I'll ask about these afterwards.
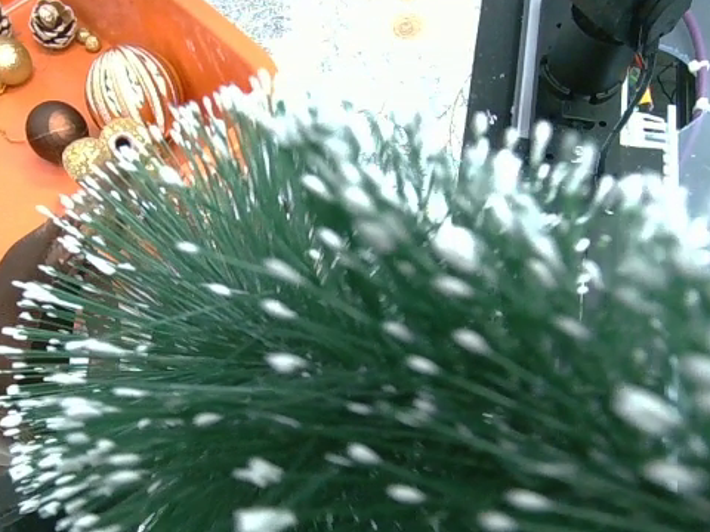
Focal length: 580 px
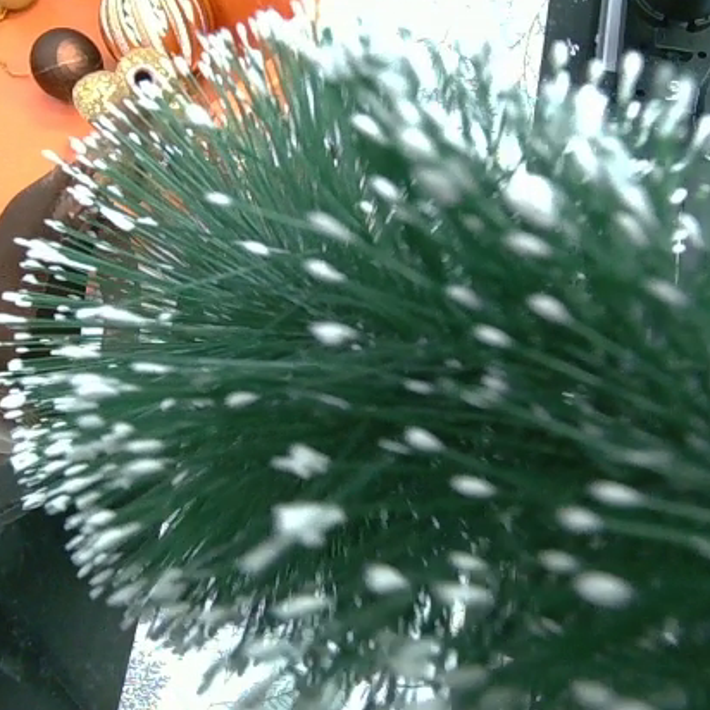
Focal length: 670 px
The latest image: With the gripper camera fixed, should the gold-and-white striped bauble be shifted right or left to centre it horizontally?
right
